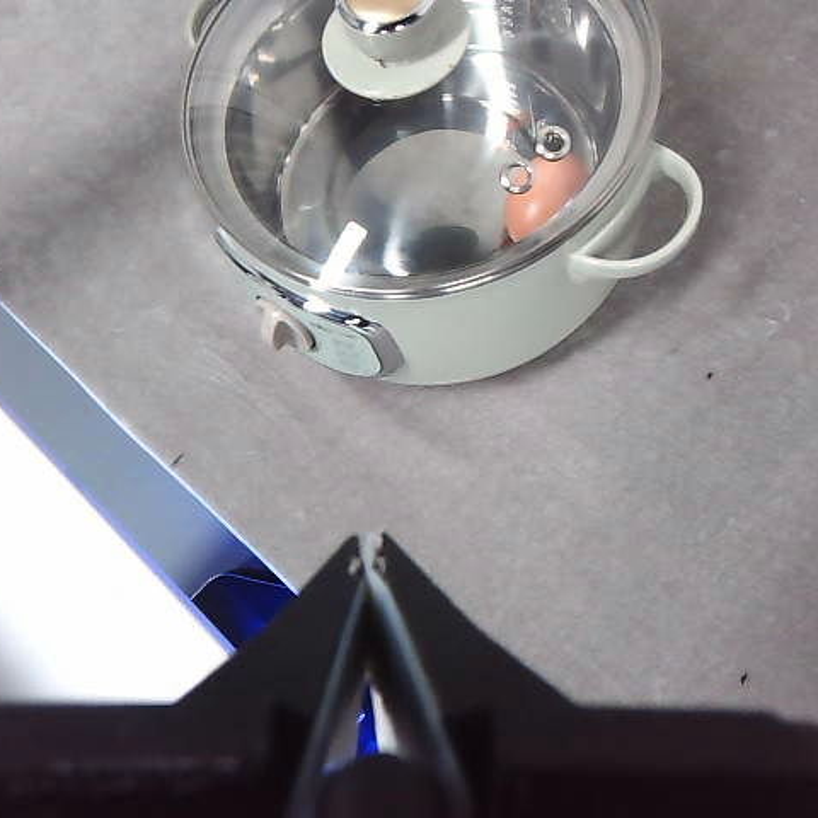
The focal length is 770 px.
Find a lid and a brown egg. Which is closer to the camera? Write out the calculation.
Lid: pixel (396, 149), depth ~ 52.1 cm
Brown egg: pixel (554, 179), depth ~ 44.5 cm
Comparison: 44.5 < 52.1
Answer: brown egg
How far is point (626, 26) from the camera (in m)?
0.376
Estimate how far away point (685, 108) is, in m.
0.509
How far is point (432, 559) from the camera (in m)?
0.447
